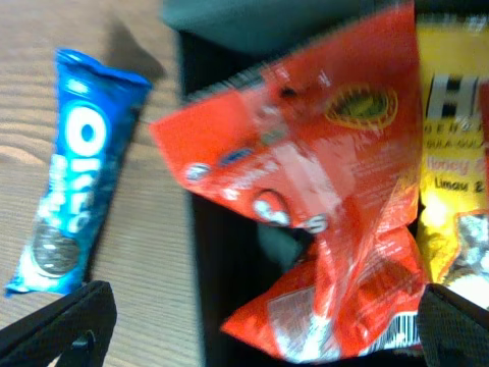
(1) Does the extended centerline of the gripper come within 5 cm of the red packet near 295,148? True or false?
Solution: true
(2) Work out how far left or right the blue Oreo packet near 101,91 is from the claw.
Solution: 9.9 cm to the left or so.
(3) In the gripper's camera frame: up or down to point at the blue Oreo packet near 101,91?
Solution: I'd say up.
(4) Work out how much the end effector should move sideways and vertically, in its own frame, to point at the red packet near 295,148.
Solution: Move 1.3 cm to the right and 3.0 cm up.
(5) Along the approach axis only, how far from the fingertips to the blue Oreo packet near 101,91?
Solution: Roughly 13.5 cm.
